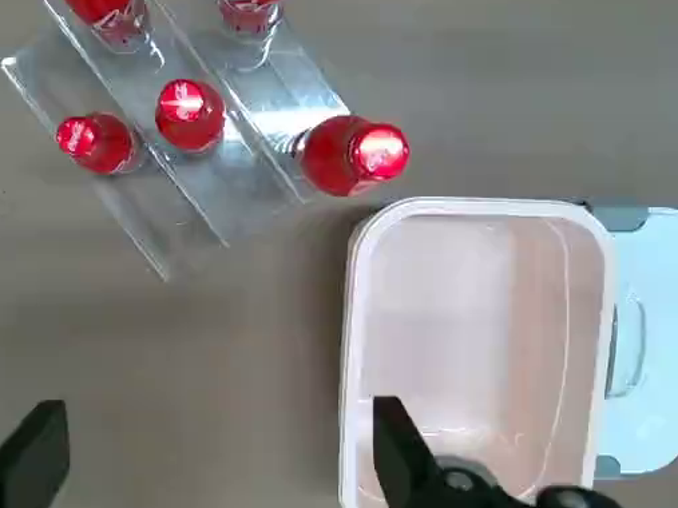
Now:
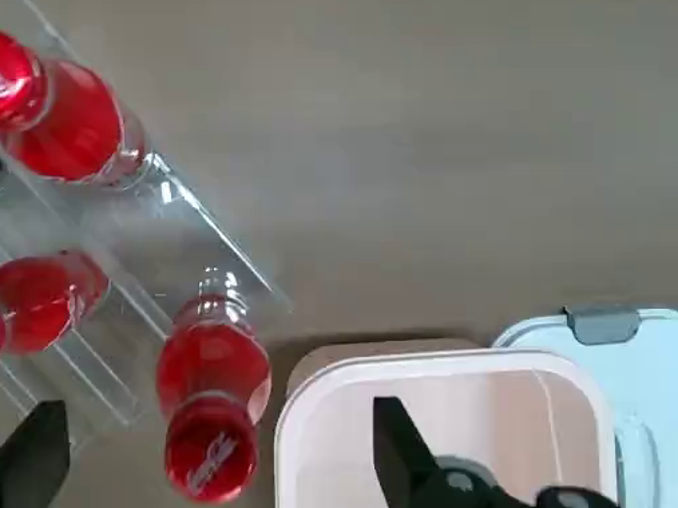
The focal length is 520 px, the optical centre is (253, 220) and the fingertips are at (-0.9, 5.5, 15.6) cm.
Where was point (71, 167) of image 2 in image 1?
out of view
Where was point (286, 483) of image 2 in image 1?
[358, 314]
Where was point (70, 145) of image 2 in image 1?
out of view
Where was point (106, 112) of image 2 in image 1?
out of view
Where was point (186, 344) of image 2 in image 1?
[335, 125]
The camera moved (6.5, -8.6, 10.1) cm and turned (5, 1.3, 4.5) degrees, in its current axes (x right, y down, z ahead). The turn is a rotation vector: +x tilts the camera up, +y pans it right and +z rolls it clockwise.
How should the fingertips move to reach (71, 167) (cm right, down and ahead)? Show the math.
In image 1: out of view, so can't triangulate
Depth by eye ≈ 21.4 cm
Right of the camera = (x - centre x) * depth / focal length = (71 - 253) * 21.4 / 520 = -7.5 cm
Down from the camera = (y - centre y) * depth / focal length = (167 - 220) * 21.4 / 520 = -2.2 cm
From the fingertips = (right, down, depth) - fingertips = (-7.5, -2.2, 21.4) - (-0.9, 5.5, 15.6) = (-6.6, -7.7, 5.8) cm
Between the fingers? no
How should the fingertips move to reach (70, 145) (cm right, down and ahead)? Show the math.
In image 1: out of view, so can't triangulate
Depth by eye ≈ 20.4 cm
Right of the camera = (x - centre x) * depth / focal length = (70 - 253) * 20.4 / 520 = -7.2 cm
Down from the camera = (y - centre y) * depth / focal length = (145 - 220) * 20.4 / 520 = -2.9 cm
From the fingertips = (right, down, depth) - fingertips = (-7.2, -2.9, 20.4) - (-0.9, 5.5, 15.6) = (-6.3, -8.4, 4.8) cm
Between the fingers? no
